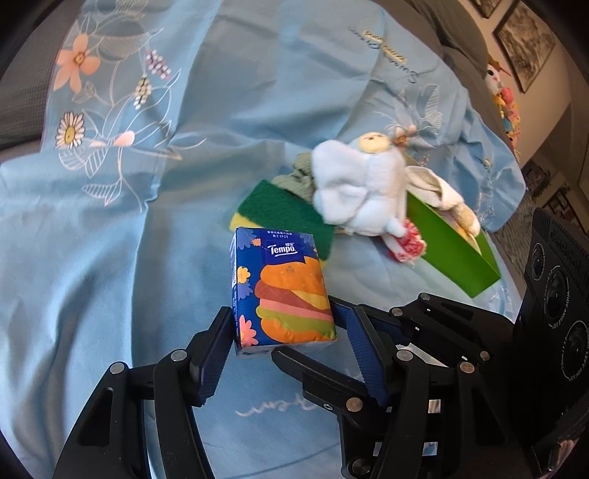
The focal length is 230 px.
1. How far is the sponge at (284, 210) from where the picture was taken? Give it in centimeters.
Close to 20.7 cm.
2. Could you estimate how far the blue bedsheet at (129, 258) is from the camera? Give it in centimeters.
14.6 cm or so.
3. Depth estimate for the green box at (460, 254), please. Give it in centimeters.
About 27.0 cm from the camera.
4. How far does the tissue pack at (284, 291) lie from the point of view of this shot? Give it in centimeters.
The tissue pack at (284, 291) sits about 11.5 cm away.
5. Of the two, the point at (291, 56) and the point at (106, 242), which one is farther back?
It would be the point at (291, 56).
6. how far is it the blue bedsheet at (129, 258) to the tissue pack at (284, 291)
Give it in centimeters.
Roughly 12.9 cm.
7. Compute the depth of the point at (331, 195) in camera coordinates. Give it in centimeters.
That's 19.4 cm.
